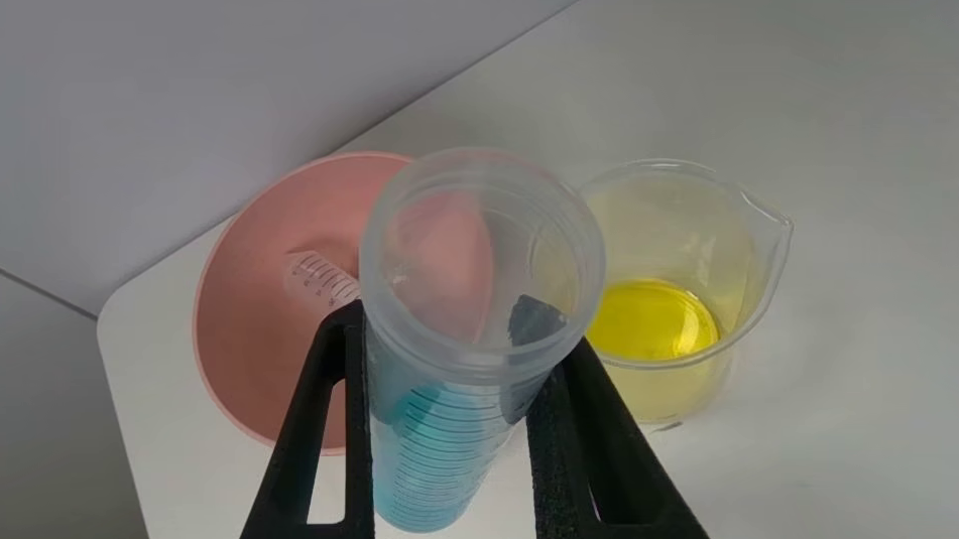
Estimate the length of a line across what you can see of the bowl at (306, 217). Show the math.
Actual size ≈ 13.4 cm
Edges: (216, 402), (336, 155)
Size in pixels = √((336 - 216)² + (402 - 155)²) = 275 px
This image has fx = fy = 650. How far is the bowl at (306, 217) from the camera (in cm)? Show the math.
Distance = focal length × actual size / size in pixels = 650 × 13.4 / 275 = 31.7 cm
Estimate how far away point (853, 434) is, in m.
0.283
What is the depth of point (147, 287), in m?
0.435
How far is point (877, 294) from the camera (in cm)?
29.5
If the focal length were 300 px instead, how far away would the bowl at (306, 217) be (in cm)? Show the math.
Distance = focal length × actual size / size in pixels = 300 × 13.4 / 275 = 14.6 cm
